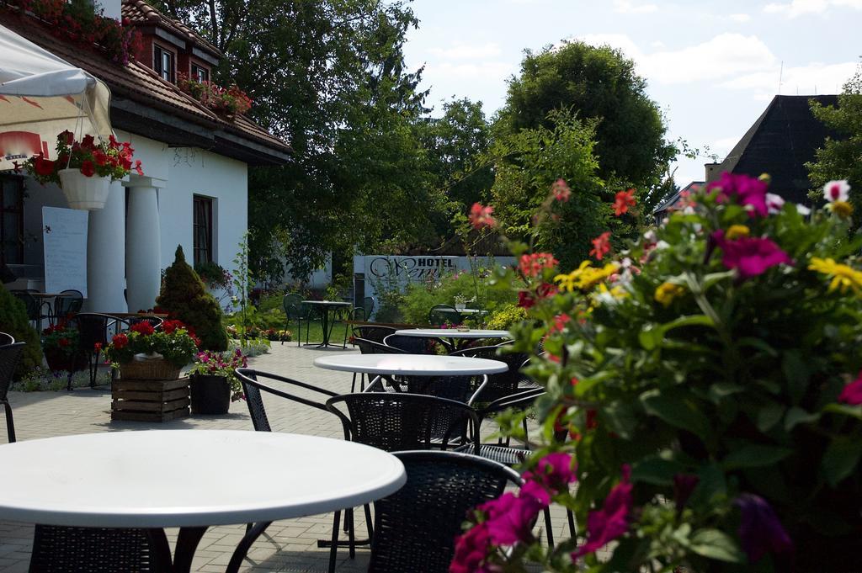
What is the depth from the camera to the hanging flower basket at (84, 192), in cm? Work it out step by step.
Opposite edges: (60, 184), (111, 184)
True span across the line of sight ≈ 35.7 cm
Span in pixels = 111 - 60 = 51 px
Focal length ≈ 890 px
Distance = focal length × true span / span in pixels = 890 × 35.7 / 51 = 623.0 cm
